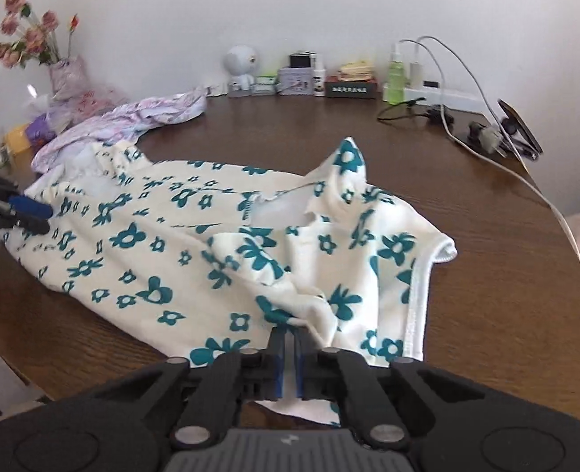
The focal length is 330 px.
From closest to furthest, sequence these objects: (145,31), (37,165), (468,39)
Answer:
(37,165), (468,39), (145,31)

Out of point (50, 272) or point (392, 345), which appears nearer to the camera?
point (392, 345)

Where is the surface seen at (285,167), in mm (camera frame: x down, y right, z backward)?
(-78, -5, -372)

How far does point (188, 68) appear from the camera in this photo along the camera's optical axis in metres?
0.837

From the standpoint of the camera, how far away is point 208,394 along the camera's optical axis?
0.225 ft

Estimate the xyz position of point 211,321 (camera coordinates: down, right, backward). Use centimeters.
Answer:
(4.7, -4.4, -17.8)

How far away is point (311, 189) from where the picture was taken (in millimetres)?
287

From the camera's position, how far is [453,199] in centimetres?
29.1

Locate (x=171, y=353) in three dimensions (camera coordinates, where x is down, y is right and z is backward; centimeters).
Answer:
(6.2, -6.4, -16.4)

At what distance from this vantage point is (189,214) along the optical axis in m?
0.288

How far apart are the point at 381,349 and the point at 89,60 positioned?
126.0 cm

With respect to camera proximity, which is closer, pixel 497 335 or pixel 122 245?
pixel 497 335

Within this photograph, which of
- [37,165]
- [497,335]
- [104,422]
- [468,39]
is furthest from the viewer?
[468,39]

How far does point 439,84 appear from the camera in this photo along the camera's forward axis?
0.651 metres

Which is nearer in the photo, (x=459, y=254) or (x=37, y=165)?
(x=459, y=254)

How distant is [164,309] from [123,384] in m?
0.131

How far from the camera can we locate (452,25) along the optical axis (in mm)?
568

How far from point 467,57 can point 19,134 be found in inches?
49.07

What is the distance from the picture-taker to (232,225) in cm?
26.5

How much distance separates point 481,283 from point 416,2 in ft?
2.223

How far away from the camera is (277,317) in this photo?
158 mm

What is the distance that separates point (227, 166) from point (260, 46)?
56.3cm
